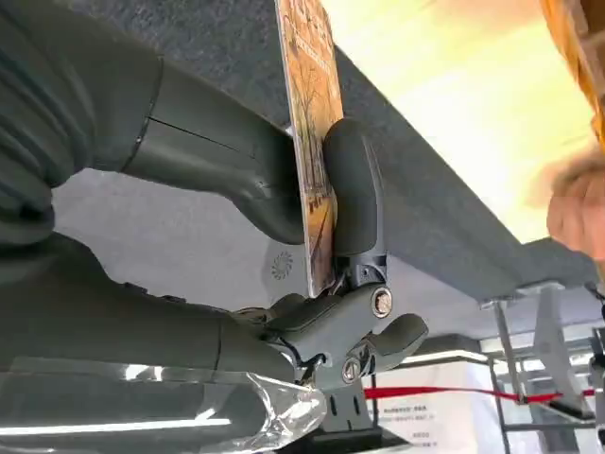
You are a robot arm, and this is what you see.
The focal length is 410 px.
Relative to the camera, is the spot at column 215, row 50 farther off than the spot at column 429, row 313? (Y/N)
N
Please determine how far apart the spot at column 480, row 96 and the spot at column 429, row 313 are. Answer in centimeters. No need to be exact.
388 cm
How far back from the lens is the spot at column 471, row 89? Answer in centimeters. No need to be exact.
28 cm
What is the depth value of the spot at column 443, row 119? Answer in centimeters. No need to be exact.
31 cm
